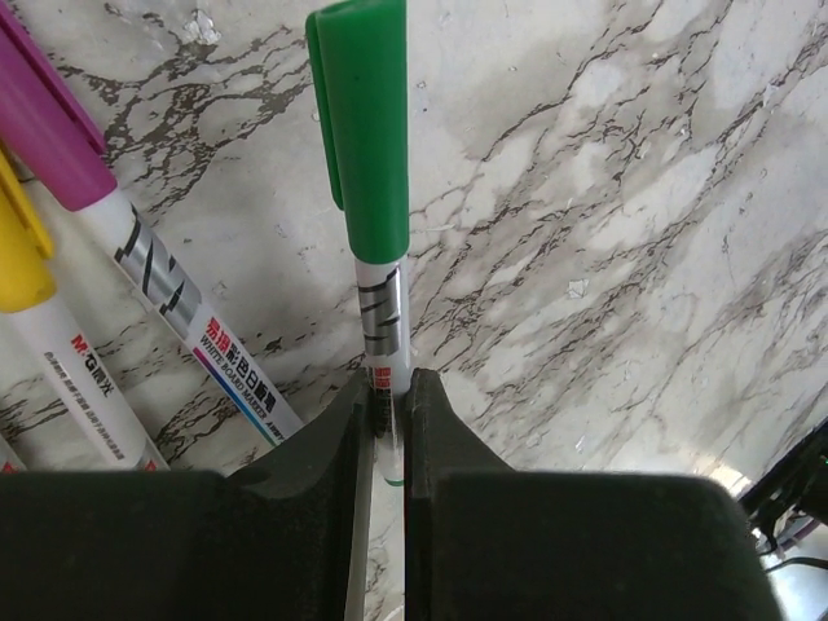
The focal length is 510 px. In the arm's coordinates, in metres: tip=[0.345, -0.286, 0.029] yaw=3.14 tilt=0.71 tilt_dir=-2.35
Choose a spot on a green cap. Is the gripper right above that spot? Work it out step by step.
Green cap: pixel (355, 35)
Going straight down, the gripper lands at: (377, 365)
Offset right in the picture ≈ -0.031 m
Offset up in the picture ≈ 0.082 m
Picture right, in the arm's axes = (cos(yaw), sin(yaw)) = (cos(3.14), sin(3.14)) = (-1.000, 0.002)
Picture up, in the arm's axes = (-sin(yaw), cos(yaw)) = (-0.002, -1.000)
Move = offset right × picture right + offset up × picture up = -0.031 × (-1.000, 0.002) + 0.082 × (-0.002, -1.000) = (0.031, -0.082) m
Goal = tip + move = (0.345, -0.286) + (0.031, -0.082) = (0.376, -0.368) m
Distance to move = √(0.031² + (-0.082)²) = 0.088 m
Lined up (within 0.02 m)? 0.088 ≥ 0.02, so no
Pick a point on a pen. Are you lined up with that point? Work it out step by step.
Pen: pixel (47, 128)
Going straight down, the gripper lands at: (377, 365)
Offset right in the picture ≈ -0.068 m
Offset up in the picture ≈ 0.071 m
Picture right, in the arm's axes = (cos(yaw), sin(yaw)) = (cos(3.14), sin(3.14)) = (-1.000, 0.002)
Picture up, in the arm's axes = (-sin(yaw), cos(yaw)) = (-0.002, -1.000)
Move = offset right × picture right + offset up × picture up = -0.068 × (-1.000, 0.002) + 0.071 × (-0.002, -1.000) = (0.068, -0.071) m
Goal = tip + move = (0.345, -0.286) + (0.068, -0.071) = (0.413, -0.357) m
Distance to move = √(0.068² + (-0.071)²) = 0.098 m
Lined up (within 0.02 m)? 0.098 ≥ 0.02, so no
